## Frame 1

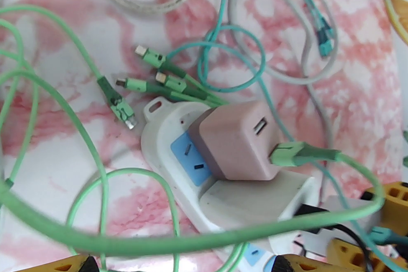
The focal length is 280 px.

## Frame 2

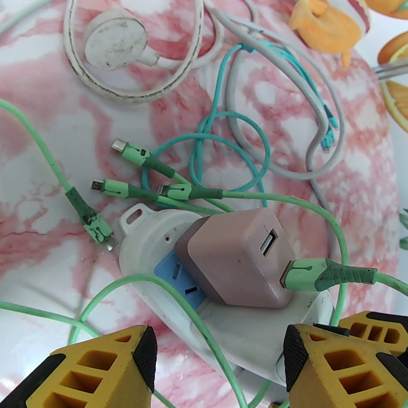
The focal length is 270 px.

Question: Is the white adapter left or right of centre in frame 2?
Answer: left

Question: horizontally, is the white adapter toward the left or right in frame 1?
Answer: right

